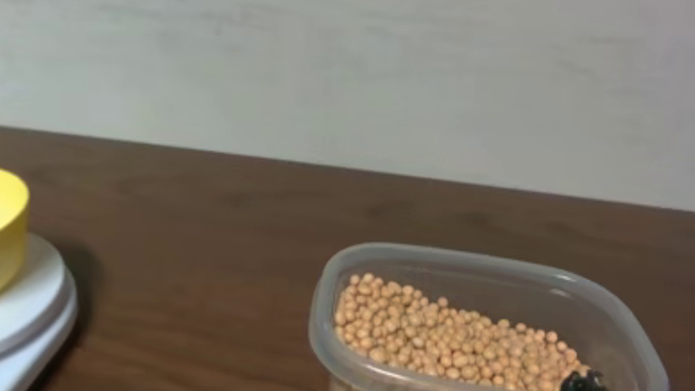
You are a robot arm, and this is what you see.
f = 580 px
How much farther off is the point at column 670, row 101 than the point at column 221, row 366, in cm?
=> 24.2 cm
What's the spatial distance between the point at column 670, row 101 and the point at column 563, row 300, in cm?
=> 32.3 cm
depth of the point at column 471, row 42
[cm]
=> 56.7 cm
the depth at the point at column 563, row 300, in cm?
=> 34.4 cm
